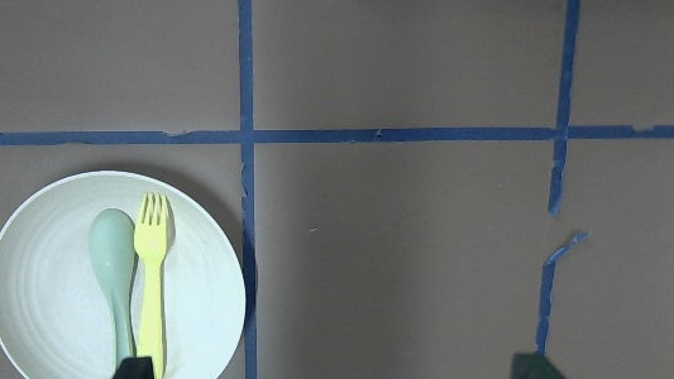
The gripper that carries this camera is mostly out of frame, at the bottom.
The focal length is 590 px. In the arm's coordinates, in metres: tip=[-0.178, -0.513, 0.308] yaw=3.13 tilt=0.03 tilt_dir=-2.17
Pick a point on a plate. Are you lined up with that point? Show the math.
Plate: at (48, 312)
Going straight down, the gripper lands at: (306, 207)
Gap right in the image ≈ -0.209 m
Gap up in the image ≈ -0.083 m
Image right, in the arm's axes = (cos(yaw), sin(yaw)) = (cos(3.13), sin(3.13)) = (-1.000, 0.012)
Image up, in the arm's axes = (-sin(yaw), cos(yaw)) = (-0.012, -1.000)
Move = gap right × image right + gap up × image up = -0.209 × (-1.000, 0.012) + (-0.083) × (-0.012, -1.000) = (0.210, 0.080) m
Target = tip + move = (-0.178, -0.513) + (0.210, 0.080) = (0.032, -0.433) m
Length of the move = √(0.210² + 0.080²) = 0.225 m
Lined up (within 0.02 m)? 0.225 ≥ 0.02, so no
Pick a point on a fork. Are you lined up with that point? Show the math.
Fork: at (153, 217)
Going straight down, the gripper lands at: (306, 207)
Gap right in the image ≈ -0.116 m
Gap up in the image ≈ -0.004 m
Image right, in the arm's axes = (cos(yaw), sin(yaw)) = (cos(3.13), sin(3.13)) = (-1.000, 0.012)
Image up, in the arm's axes = (-sin(yaw), cos(yaw)) = (-0.012, -1.000)
Move = gap right × image right + gap up × image up = -0.116 × (-1.000, 0.012) + (-0.004) × (-0.012, -1.000) = (0.116, 0.003) m
Target = tip + move = (-0.178, -0.513) + (0.116, 0.003) = (-0.062, -0.510) m
Length of the move = √(0.116² + 0.003²) = 0.116 m
Lined up (within 0.02 m)? 0.116 ≥ 0.02, so no
